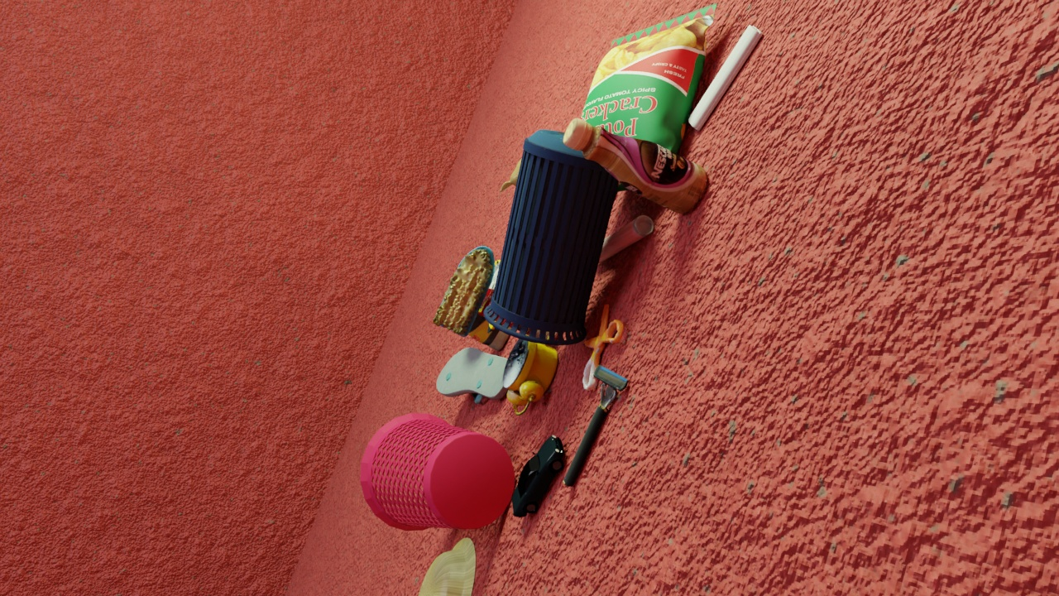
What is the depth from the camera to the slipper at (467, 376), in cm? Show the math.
Edge pixels: (437, 378), (503, 377)
True size across the line of sight ≈ 11.9 cm
Size in the image = √((503 − 437)² + (378 − 377)²) = 66 px
Focal length ≈ 760 px
Distance = focal length × true size ÷ size in the image = 760 × 11.9 ÷ 66 = 137.0 cm
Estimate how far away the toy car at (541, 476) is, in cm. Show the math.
Edge pixels: (560, 439), (513, 515)
True size across the line of sight ≈ 11.0 cm
Size in the image = √((560 − 513)² + (515 − 439)²) = 89 px
Distance = focal length × true size ÷ size in the image = 760 × 11.0 ÷ 89 = 93.9 cm
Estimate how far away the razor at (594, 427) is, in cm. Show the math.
Edge pixels: (621, 376), (564, 484)
True size across the line of sight ≈ 13.9 cm
Size in the image = √((621 − 564)² + (484 − 376)²) = 122 px
Distance = focal length × true size ÷ size in the image = 760 × 13.9 ÷ 122 = 86.6 cm
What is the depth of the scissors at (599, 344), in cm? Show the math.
Edge pixels: (621, 321), (583, 388)
True size across the line of sight ≈ 9.6 cm
Size in the image = √((621 − 583)² + (388 − 321)²) = 77 px
Distance = focal length × true size ÷ size in the image = 760 × 9.6 ÷ 77 = 94.8 cm
